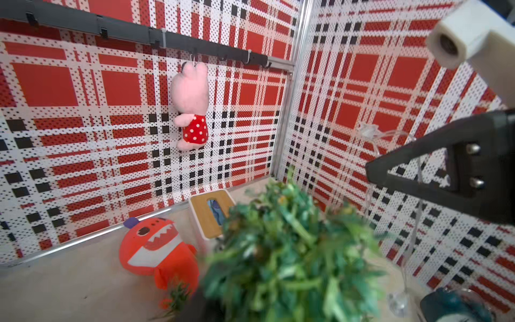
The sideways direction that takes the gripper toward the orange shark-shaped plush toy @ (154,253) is left.
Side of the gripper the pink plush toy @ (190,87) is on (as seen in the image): left
